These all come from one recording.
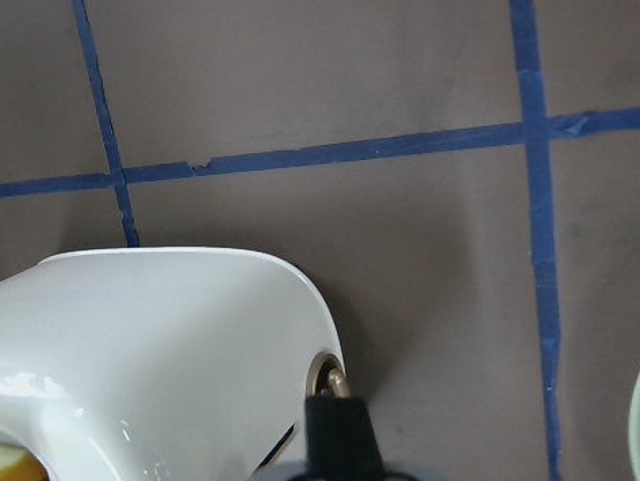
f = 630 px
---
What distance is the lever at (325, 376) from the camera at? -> 31.7 cm
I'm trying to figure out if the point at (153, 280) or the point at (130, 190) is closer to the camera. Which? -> the point at (153, 280)
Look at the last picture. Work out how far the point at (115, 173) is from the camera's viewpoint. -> 38.9 cm
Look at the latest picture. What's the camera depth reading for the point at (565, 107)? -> 27.6 cm
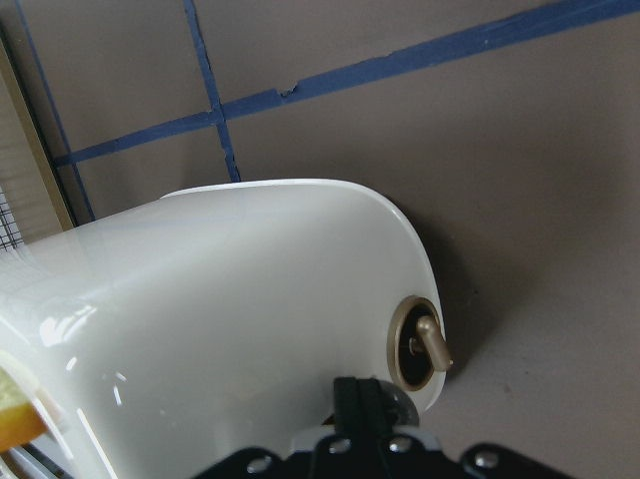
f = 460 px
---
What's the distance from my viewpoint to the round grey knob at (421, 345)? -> 19.0 cm
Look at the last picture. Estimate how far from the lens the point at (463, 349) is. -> 23.4 cm
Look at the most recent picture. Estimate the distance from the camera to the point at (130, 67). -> 33.5 cm
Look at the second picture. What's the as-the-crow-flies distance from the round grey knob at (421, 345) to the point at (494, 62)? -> 11.6 cm
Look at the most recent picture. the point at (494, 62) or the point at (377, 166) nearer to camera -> the point at (494, 62)
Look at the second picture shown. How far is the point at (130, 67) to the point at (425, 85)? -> 23.6 cm
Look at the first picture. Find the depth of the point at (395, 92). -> 30.3 cm
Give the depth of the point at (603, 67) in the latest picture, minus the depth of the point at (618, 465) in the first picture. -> -16.2 cm
